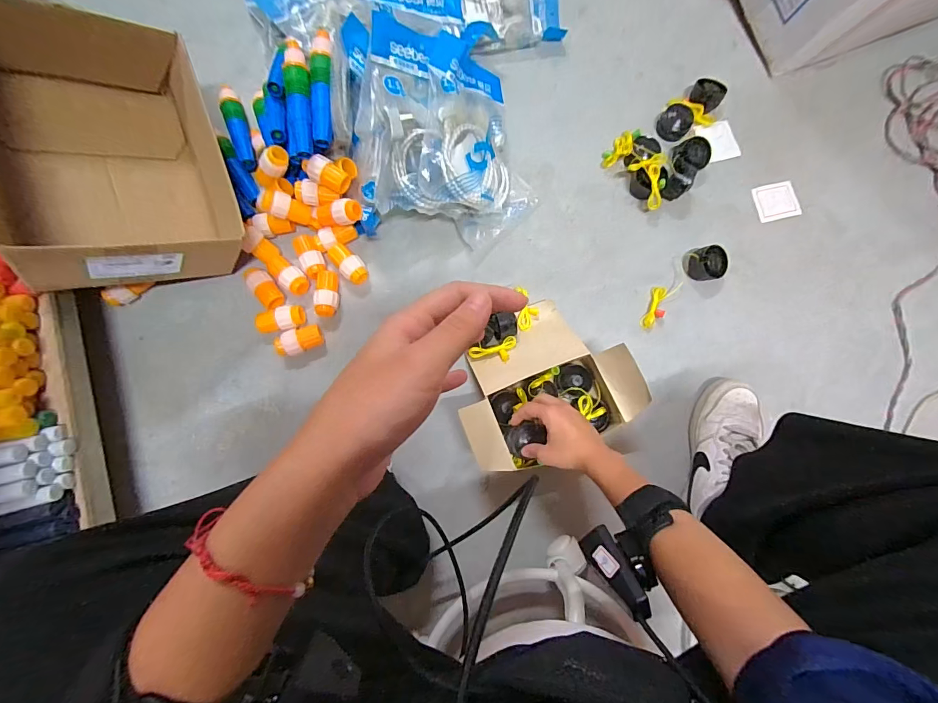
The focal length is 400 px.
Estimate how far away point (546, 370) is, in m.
0.511
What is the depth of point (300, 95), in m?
0.538
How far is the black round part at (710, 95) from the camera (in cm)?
66.3
